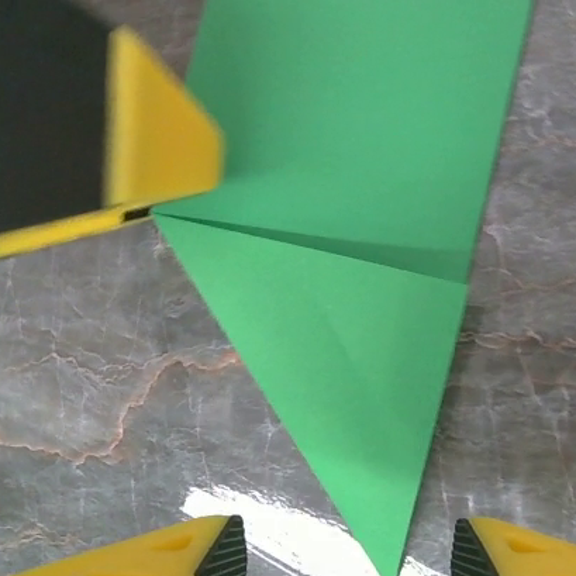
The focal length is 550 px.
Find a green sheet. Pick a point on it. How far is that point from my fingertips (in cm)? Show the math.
Where the fingertips would meet: pixel (350, 540), depth ≈ 9.3 cm
Green sheet: pixel (359, 111), depth ≈ 17.8 cm
Ahead = object depth - fingertip depth = 17.8 - 9.3 = 8.5 cm
Right of the fingertips ≈ 0.3 cm
Down from the fingertips ≈ -10.7 cm
Total distance = √(ahead² + right² + down²) = √(8.5² + 0.3² + (-10.7)²) = 13.7 cm
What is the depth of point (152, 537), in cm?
8.0
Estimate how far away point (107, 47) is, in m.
0.11
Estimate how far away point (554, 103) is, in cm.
16.1
